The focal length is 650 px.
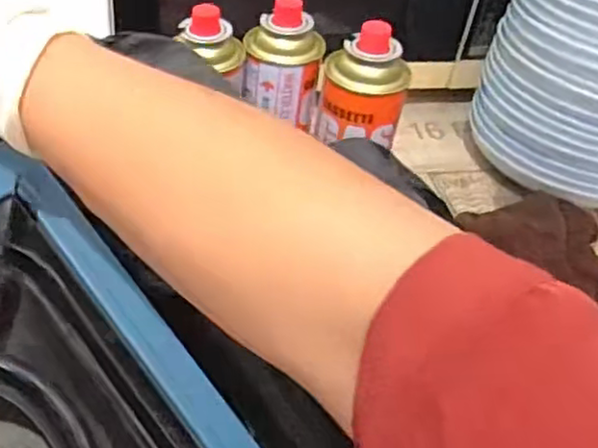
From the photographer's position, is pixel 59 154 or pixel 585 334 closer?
pixel 585 334

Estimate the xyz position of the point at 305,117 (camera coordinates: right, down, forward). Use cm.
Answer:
(0.3, -9.3, 57.2)

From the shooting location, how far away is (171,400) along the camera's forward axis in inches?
12.33

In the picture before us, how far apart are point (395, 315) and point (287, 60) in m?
0.370

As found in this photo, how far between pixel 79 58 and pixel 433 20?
1.852 ft

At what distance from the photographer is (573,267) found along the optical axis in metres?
0.577

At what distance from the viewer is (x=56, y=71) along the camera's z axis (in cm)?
24.5

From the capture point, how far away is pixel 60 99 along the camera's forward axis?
245mm

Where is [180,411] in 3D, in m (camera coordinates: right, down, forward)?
(-0.058, 0.088, 0.313)

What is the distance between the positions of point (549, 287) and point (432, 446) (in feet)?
0.182

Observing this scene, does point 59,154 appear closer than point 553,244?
Yes

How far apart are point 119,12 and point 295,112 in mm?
209

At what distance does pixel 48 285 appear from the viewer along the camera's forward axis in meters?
0.310

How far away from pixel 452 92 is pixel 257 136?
0.574 meters

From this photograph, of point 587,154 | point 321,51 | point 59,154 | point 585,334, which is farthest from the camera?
point 587,154

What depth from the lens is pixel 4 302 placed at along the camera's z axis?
29.8cm

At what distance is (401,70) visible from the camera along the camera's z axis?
0.516 metres

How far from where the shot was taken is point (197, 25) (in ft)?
1.640

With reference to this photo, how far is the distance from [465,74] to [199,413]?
1.801ft

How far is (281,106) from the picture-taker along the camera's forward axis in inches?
21.61

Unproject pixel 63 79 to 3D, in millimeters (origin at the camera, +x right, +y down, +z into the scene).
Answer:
(-94, -58, 244)

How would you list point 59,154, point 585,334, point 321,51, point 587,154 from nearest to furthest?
point 585,334
point 59,154
point 321,51
point 587,154
